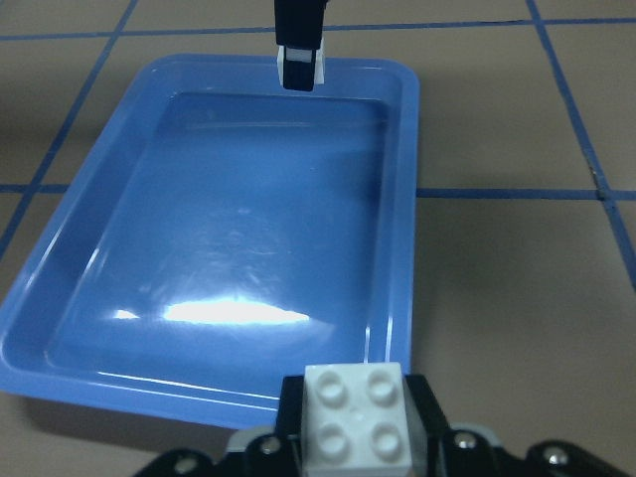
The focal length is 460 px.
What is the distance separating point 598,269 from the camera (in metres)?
0.321

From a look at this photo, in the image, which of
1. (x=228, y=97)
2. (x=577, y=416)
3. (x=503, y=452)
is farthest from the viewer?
(x=228, y=97)

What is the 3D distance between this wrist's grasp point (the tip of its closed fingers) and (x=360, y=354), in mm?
139

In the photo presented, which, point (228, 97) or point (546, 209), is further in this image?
point (228, 97)

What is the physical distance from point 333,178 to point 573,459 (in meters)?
0.306

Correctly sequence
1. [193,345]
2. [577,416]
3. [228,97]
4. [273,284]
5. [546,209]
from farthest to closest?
[228,97] → [546,209] → [273,284] → [193,345] → [577,416]

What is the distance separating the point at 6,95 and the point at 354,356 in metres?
0.464

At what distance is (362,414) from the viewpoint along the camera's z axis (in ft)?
0.470

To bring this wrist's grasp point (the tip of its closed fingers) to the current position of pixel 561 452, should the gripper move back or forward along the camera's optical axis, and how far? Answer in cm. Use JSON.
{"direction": "back", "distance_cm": 5.7}

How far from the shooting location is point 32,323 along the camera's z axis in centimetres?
31.1

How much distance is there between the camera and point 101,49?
52.7cm

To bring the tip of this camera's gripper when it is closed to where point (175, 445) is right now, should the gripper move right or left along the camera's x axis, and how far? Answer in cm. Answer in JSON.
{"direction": "left", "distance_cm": 9.7}

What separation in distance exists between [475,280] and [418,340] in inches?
2.43

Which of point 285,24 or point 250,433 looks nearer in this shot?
point 250,433

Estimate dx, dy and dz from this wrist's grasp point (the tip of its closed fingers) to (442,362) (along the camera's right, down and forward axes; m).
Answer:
(0.066, 0.020, 0.132)

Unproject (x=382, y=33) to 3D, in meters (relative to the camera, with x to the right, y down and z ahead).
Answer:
(0.068, -0.225, 0.507)

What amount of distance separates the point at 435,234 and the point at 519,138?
130mm

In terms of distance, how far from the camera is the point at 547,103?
423 mm

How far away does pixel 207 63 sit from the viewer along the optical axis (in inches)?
17.44

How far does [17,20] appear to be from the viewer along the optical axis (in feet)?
1.901

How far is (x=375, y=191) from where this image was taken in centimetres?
37.6

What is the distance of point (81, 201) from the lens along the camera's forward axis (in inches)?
14.00

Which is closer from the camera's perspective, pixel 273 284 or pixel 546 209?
pixel 273 284

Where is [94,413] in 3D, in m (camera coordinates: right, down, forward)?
(-0.140, 0.109, 0.287)

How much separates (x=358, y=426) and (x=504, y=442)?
0.539ft

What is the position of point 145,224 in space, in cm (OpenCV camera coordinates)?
(-14.1, -1.2, 37.2)

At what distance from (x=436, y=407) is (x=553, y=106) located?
0.378 metres
